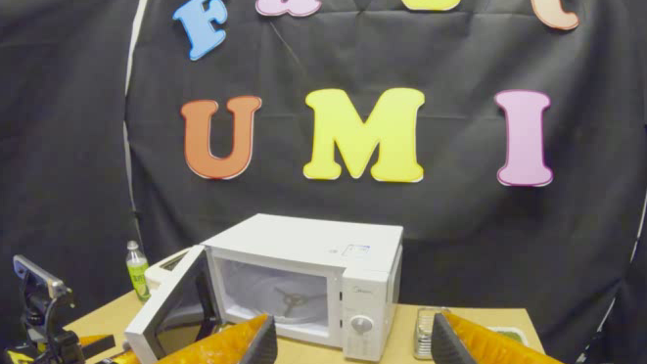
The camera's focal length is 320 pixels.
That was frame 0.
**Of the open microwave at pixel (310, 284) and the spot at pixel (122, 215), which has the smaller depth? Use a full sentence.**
Looking at the open microwave at pixel (310, 284) and the spot at pixel (122, 215), what sits nearer the lens is the open microwave at pixel (310, 284).

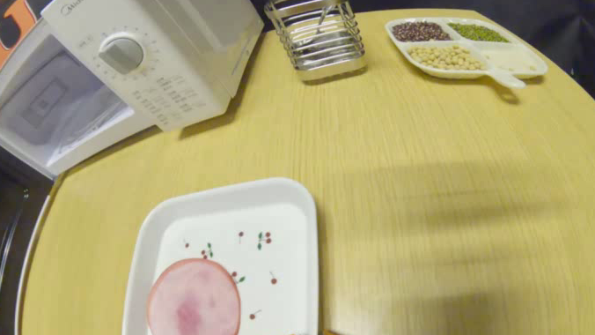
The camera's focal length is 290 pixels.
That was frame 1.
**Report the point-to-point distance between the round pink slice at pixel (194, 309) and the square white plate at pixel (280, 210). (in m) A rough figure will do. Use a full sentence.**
The round pink slice at pixel (194, 309) and the square white plate at pixel (280, 210) are 0.10 meters apart.

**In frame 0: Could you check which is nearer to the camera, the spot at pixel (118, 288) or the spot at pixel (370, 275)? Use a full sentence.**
For the spot at pixel (118, 288) versus the spot at pixel (370, 275), closer to the camera is the spot at pixel (370, 275).

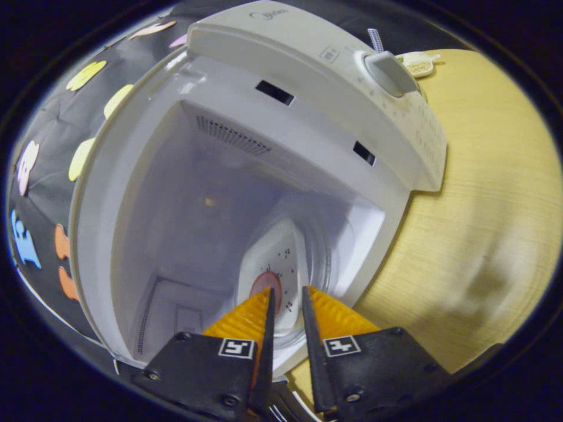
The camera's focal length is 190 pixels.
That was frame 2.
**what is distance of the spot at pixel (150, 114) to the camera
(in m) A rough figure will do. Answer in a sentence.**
The distance from the camera to the spot at pixel (150, 114) comes out to 0.06 meters.

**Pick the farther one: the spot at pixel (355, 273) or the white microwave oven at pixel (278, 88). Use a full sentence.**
Comparing the white microwave oven at pixel (278, 88) and the spot at pixel (355, 273), the more distant object is the spot at pixel (355, 273).

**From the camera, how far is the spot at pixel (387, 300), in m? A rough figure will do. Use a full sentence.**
From the viewpoint of this photo, the spot at pixel (387, 300) is 0.15 meters away.

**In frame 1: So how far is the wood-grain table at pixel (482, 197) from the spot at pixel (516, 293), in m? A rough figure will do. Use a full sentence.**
Taking depth into account, the wood-grain table at pixel (482, 197) and the spot at pixel (516, 293) are 0.07 meters apart.

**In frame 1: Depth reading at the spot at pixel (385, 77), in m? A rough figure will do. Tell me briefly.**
The spot at pixel (385, 77) sits 0.27 meters from the camera.

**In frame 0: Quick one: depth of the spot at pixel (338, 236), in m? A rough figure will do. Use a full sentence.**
By my estimate, the spot at pixel (338, 236) is 0.74 meters from the camera.

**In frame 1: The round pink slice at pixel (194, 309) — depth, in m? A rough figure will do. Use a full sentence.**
Relative to the camera, the round pink slice at pixel (194, 309) sits at a depth of 0.16 meters.

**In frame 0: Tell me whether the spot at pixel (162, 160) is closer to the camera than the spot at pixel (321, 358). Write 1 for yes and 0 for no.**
0

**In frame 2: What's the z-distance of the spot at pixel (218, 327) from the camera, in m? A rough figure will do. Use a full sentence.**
The estimated depth of the spot at pixel (218, 327) from the camera is 0.07 meters.

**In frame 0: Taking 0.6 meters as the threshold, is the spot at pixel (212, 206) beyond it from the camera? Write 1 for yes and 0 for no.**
1

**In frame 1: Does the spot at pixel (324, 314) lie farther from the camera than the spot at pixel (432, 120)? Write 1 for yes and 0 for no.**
0

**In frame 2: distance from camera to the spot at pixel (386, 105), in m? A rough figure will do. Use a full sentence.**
Measured from the camera, the spot at pixel (386, 105) is 0.08 meters away.

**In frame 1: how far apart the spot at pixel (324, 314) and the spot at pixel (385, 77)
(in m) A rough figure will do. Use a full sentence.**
Taking depth into account, the spot at pixel (324, 314) and the spot at pixel (385, 77) are 0.25 meters apart.

